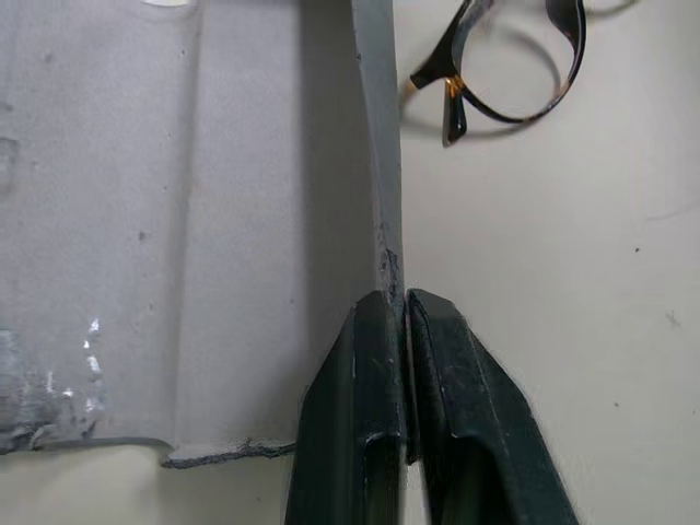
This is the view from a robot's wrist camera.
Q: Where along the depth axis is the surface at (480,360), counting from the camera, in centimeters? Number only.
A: 7.0
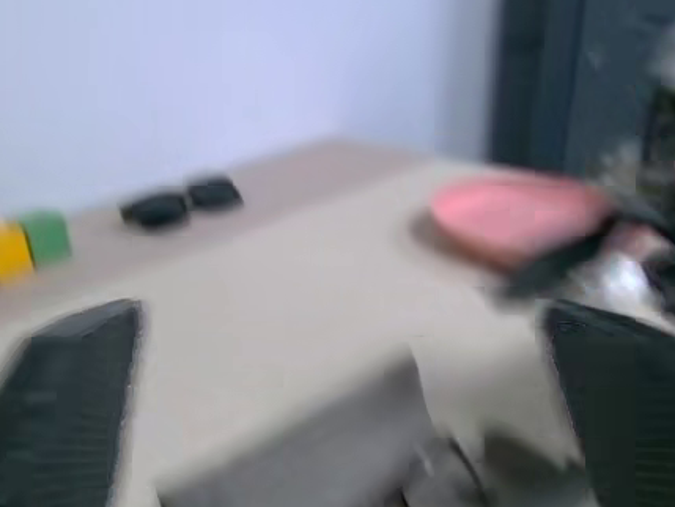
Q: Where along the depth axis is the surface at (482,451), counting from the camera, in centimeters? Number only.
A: 32.0
